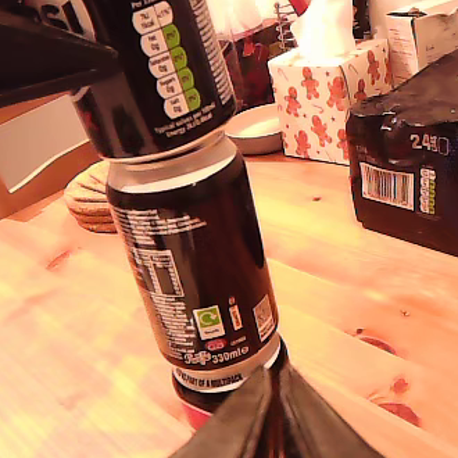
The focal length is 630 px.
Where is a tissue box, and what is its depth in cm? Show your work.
Location: (315, 93)
Edges: (328, 60), (340, 162)
Apparent span = √((340 - 328)² + (162 - 60)²) = 103 px
Real span ≈ 12.1 cm
Depth = focal length · real span / apparent span = 630 · 12.1 / 103 = 74.0 cm
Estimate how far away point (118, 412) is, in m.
0.471
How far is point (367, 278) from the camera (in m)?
0.549
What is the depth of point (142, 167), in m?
0.255
